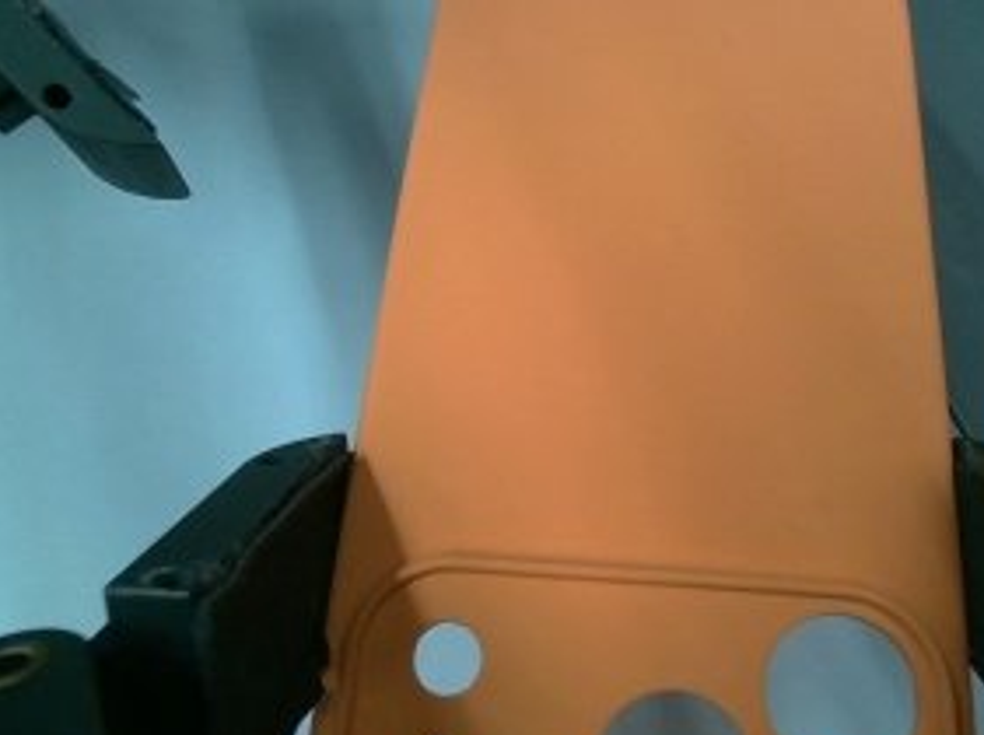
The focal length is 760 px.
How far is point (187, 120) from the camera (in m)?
0.223
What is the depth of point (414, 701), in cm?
7.4
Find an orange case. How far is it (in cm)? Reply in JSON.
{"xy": [653, 481], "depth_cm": 8.2}
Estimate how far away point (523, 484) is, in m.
0.083
